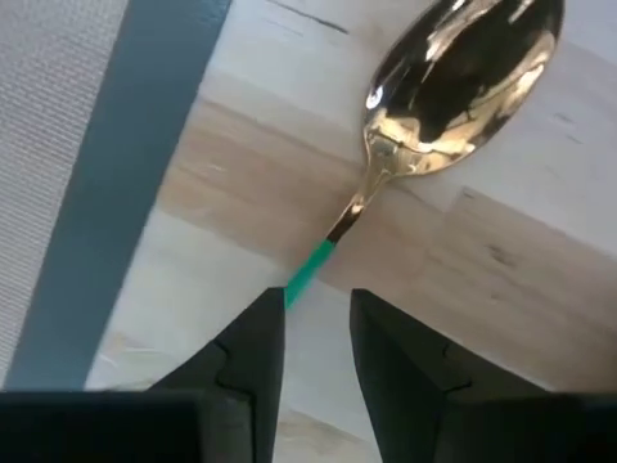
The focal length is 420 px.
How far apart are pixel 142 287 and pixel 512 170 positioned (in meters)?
0.113

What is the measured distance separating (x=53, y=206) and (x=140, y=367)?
0.191ft

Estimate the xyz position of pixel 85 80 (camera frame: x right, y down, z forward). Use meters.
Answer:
(-0.064, -0.043, 0.114)

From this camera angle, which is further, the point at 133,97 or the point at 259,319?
the point at 133,97

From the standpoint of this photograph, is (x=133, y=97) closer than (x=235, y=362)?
No

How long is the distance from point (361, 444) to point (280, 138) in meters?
0.100

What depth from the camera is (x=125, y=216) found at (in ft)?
0.401

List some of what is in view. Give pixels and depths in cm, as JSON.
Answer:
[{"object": "gold spoon", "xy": [464, 84], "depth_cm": 11.0}, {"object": "green handle", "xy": [305, 269], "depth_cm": 12.3}]

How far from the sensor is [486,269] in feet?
0.404

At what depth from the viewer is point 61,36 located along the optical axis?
0.112 meters

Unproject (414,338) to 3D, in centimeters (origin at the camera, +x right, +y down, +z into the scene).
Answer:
(1.9, 1.9, 7.6)

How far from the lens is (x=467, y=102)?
0.111 metres

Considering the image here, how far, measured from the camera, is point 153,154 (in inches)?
4.65

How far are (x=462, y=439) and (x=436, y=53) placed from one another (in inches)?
3.56

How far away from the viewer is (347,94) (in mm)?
114

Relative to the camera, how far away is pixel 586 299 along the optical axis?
4.89 inches

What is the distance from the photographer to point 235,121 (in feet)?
0.380

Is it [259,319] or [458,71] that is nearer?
[259,319]
